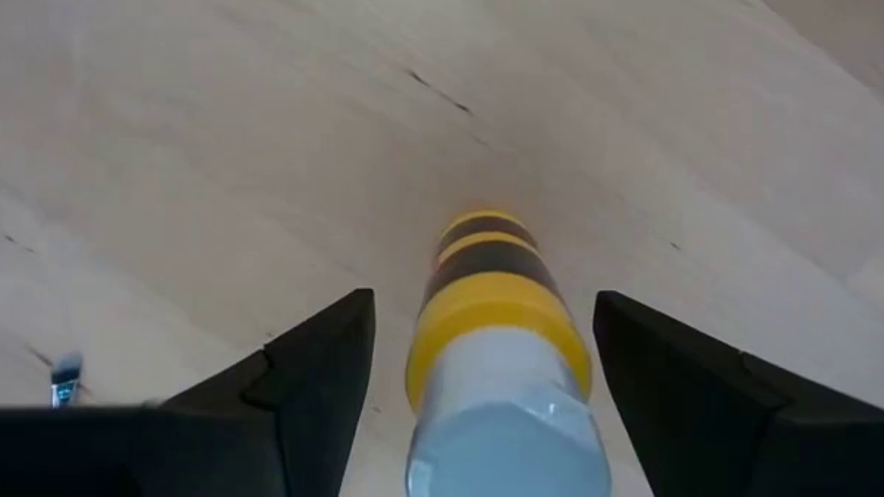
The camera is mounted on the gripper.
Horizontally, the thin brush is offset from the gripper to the left.
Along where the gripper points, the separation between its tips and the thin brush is 5 cm.
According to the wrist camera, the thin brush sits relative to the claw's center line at 6 cm down.
